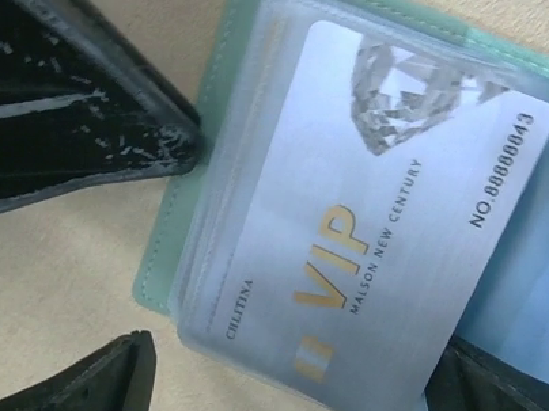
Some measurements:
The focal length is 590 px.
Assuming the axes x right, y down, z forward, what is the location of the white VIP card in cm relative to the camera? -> [2.4, -1.6, 12.7]
